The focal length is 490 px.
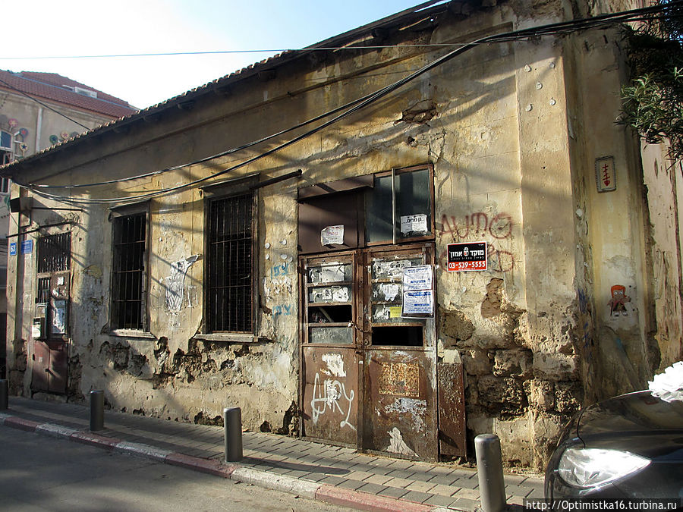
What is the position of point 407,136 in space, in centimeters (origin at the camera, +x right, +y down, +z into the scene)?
(87, -158, 645)

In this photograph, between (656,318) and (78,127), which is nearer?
(656,318)

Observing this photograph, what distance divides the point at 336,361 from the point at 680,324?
4926 mm

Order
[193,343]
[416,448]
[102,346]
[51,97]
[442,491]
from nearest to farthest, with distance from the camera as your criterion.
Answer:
[442,491] → [416,448] → [193,343] → [102,346] → [51,97]

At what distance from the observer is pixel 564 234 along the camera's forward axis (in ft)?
17.2

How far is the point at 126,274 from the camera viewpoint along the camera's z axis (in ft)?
33.6

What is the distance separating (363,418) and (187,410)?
3.77m

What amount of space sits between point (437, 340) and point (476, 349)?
0.48m

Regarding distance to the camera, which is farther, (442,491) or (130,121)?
(130,121)

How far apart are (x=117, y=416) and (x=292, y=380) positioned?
4.32m

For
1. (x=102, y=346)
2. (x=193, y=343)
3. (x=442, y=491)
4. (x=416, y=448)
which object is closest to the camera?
(x=442, y=491)

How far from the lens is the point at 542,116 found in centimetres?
546

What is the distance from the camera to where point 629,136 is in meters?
5.85

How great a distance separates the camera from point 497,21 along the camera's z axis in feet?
19.2

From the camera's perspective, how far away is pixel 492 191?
18.9 feet

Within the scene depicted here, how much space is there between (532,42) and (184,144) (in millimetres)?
6334

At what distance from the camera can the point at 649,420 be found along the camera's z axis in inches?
123

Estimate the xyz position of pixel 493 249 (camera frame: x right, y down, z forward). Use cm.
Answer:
(176, -7, 568)

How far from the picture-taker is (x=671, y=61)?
544cm

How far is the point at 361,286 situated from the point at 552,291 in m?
2.39

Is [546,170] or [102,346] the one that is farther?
[102,346]

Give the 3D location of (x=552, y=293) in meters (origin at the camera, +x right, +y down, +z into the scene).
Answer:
(2.26, 0.41, 5.24)

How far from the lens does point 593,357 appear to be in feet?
18.0
